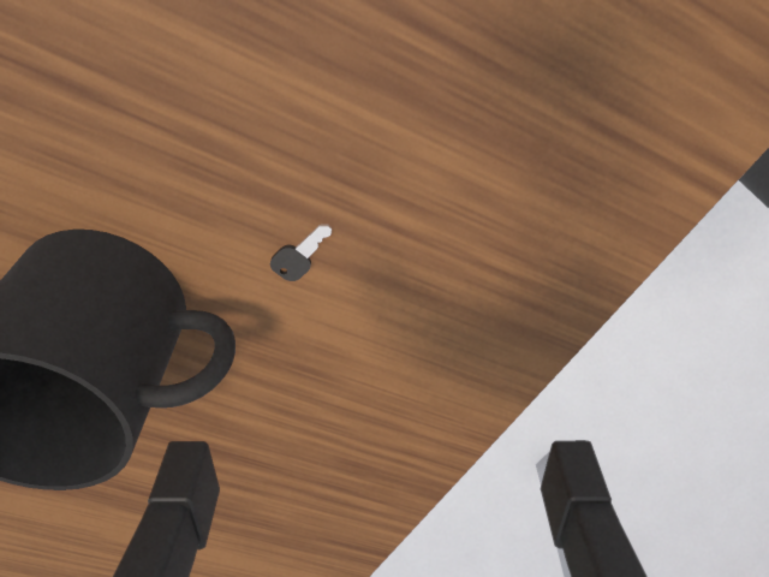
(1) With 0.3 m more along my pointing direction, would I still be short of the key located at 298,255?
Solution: no
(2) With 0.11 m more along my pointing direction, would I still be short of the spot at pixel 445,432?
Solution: yes
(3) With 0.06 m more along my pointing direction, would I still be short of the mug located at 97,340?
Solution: yes
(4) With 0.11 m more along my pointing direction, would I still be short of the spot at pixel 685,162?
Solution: yes
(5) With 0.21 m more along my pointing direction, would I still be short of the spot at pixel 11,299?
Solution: no
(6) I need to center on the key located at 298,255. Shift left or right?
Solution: Left, no doubt.
